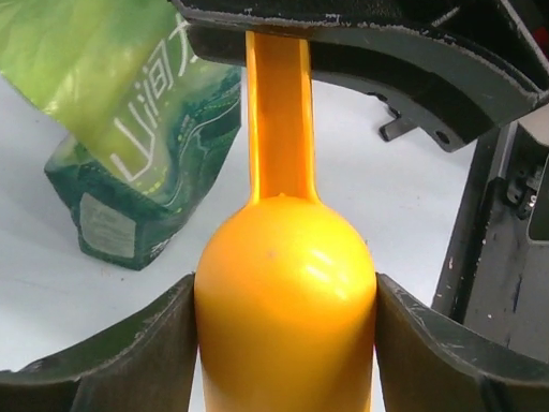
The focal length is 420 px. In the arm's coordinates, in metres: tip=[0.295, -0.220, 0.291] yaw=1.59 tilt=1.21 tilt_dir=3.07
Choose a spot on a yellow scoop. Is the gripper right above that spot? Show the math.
Yellow scoop: at (286, 280)
Where the gripper would land: (286, 279)
Gap right in the image ≈ -0.008 m
Gap up in the image ≈ -0.007 m
Image right, in the arm's axes = (cos(yaw), sin(yaw)) = (cos(1.59), sin(1.59)) = (-0.019, 1.000)
Image up, in the arm's axes = (-sin(yaw), cos(yaw)) = (-1.000, -0.019)
Move = gap right * image right + gap up * image up = -0.008 * (-0.019, 1.000) + (-0.007) * (-1.000, -0.019) = (0.007, -0.008) m
New position = tip + move = (0.295, -0.220) + (0.007, -0.008) = (0.302, -0.228) m
Length of the move = sqrt(0.007^2 + (-0.008)^2) = 0.011 m
Lined up (within 0.02 m)? 0.011 < 0.02, so yes
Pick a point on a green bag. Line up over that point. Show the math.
Green bag: at (89, 43)
Where the gripper would land: (286, 279)
Gap right in the image ≈ -0.091 m
Gap up in the image ≈ 0.126 m
Image right, in the arm's axes = (cos(yaw), sin(yaw)) = (cos(1.59), sin(1.59)) = (-0.019, 1.000)
Image up, in the arm's axes = (-sin(yaw), cos(yaw)) = (-1.000, -0.019)
Move = gap right * image right + gap up * image up = -0.091 * (-0.019, 1.000) + 0.126 * (-1.000, -0.019) = (-0.124, -0.093) m
New position = tip + move = (0.295, -0.220) + (-0.124, -0.093) = (0.171, -0.313) m
Length of the move = sqrt((-0.124)^2 + (-0.093)^2) = 0.155 m
Lined up already (within 0.02 m)? 0.155 >= 0.02, so no
